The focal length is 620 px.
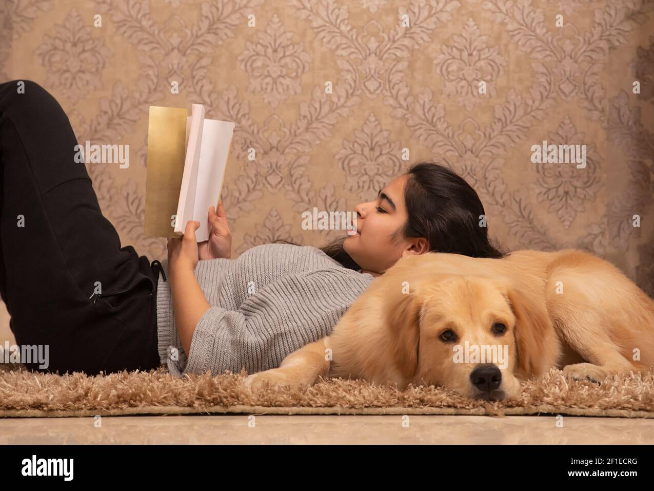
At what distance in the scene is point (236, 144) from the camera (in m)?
2.93

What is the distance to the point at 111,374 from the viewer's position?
1.29m

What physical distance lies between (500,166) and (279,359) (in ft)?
6.32

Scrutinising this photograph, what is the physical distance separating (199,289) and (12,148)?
0.54 meters

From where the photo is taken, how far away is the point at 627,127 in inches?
115

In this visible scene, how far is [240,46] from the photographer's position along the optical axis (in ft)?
9.57

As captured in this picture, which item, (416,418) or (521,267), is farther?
(521,267)

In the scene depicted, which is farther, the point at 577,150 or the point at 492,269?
the point at 577,150

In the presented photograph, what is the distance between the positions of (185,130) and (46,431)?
2.58ft

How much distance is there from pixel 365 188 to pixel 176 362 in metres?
1.72

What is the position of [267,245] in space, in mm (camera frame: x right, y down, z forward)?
(-157, 1, 1625)

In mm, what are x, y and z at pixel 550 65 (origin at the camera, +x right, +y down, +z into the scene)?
(1058, -852, 2916)

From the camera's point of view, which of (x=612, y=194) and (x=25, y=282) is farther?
(x=612, y=194)

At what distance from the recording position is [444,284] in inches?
46.1

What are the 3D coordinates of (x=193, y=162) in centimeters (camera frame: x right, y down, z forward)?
(-31, -19, 144)

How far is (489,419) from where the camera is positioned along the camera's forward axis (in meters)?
1.03

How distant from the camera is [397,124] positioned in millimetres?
2921

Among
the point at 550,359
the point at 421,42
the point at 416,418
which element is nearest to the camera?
the point at 416,418

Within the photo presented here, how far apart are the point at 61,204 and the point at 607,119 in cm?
251

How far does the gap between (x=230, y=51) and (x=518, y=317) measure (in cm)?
220

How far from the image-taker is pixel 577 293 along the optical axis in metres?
1.35

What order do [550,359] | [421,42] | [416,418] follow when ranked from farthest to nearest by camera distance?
[421,42] → [550,359] → [416,418]

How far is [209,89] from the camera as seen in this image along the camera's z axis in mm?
2920
